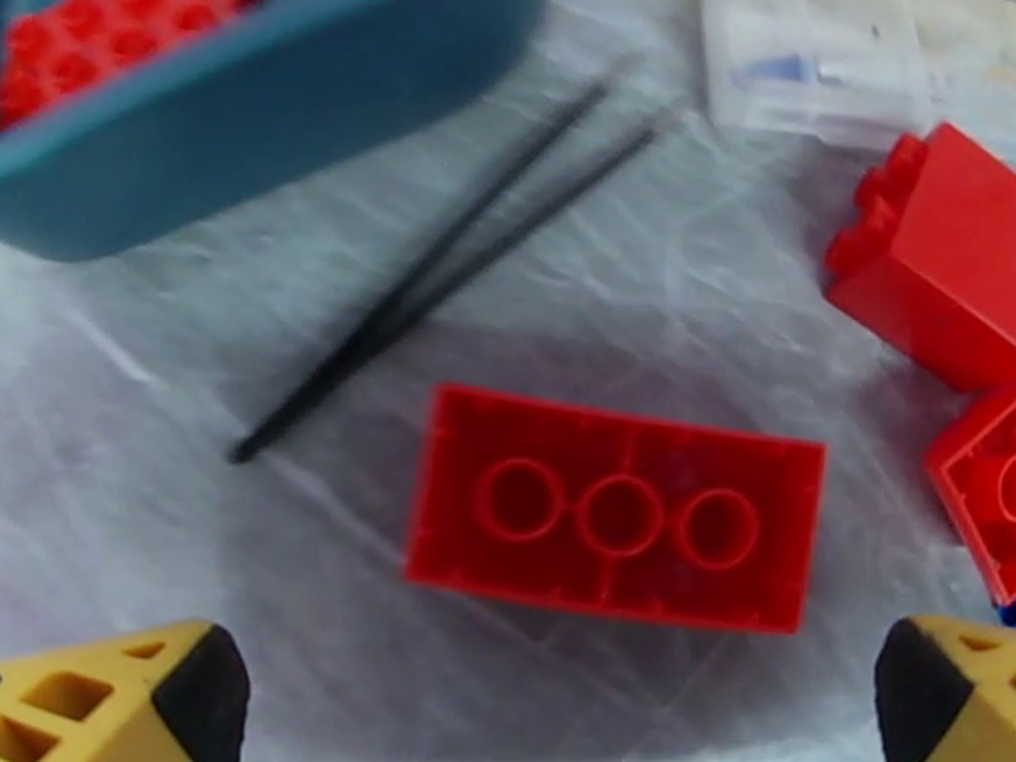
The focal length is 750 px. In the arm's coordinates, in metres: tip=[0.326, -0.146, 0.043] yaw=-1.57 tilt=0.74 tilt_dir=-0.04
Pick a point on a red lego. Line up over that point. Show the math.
Red lego: at (553, 505)
Spot straight below the gripper: (569, 623)
Gap right in the image ≈ -0.004 m
Gap up in the image ≈ 0.022 m
Image right, in the arm's axes = (cos(yaw), sin(yaw)) = (cos(-1.57), sin(-1.57)) = (0.001, -1.000)
Image up, in the arm's axes = (-sin(yaw), cos(yaw)) = (1.000, 0.001)
Move = gap right * image right + gap up * image up = -0.004 * (0.001, -1.000) + 0.022 * (1.000, 0.001) = (0.022, 0.004) m
Goal = tip + move = (0.326, -0.146) + (0.022, 0.004) = (0.348, -0.142) m
Length of the move = sqrt(0.022^2 + 0.004^2) = 0.022 m
Lined up before the move (within 0.02 m)? 0.022 >= 0.02, so no
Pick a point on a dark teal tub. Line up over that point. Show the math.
Dark teal tub: at (327, 43)
Spot straight below the gripper: (569, 623)
Gap right in the image ≈ -0.035 m
Gap up in the image ≈ 0.080 m
Image right, in the arm's axes = (cos(yaw), sin(yaw)) = (cos(-1.57), sin(-1.57)) = (0.001, -1.000)
Image up, in the arm's axes = (-sin(yaw), cos(yaw)) = (1.000, 0.001)
Move = gap right * image right + gap up * image up = -0.035 * (0.001, -1.000) + 0.080 * (1.000, 0.001) = (0.080, 0.035) m
Goal = tip + move = (0.326, -0.146) + (0.080, 0.035) = (0.406, -0.111) m
Length of the move = sqrt(0.080^2 + 0.035^2) = 0.087 m
Lined up before the move (within 0.02 m)? 0.087 >= 0.02, so no
